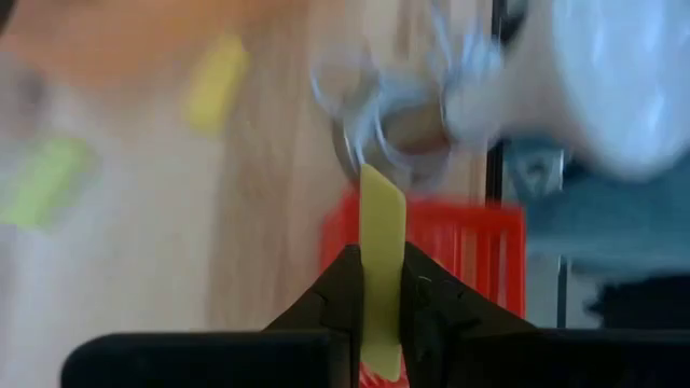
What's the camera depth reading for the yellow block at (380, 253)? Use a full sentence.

Seen from the camera, the yellow block at (380, 253) lies at a depth of 0.084 metres.

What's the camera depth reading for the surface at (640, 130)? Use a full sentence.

Seen from the camera, the surface at (640, 130) lies at a depth of 0.134 metres.

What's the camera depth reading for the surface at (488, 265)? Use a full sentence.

Seen from the camera, the surface at (488, 265) lies at a depth of 0.264 metres.

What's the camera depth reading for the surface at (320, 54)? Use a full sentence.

Seen from the camera, the surface at (320, 54) lies at a depth of 0.261 metres.

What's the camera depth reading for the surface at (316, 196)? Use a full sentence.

Seen from the camera, the surface at (316, 196) lies at a depth of 0.251 metres.

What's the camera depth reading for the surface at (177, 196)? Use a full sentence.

Seen from the camera, the surface at (177, 196) lies at a depth of 0.209 metres.

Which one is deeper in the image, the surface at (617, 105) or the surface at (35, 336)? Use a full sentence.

Looking at the surface at (35, 336) and the surface at (617, 105), the one further back is the surface at (35, 336).

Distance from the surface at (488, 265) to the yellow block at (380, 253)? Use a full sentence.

The estimated distance from the surface at (488, 265) to the yellow block at (380, 253) is 0.208 metres.

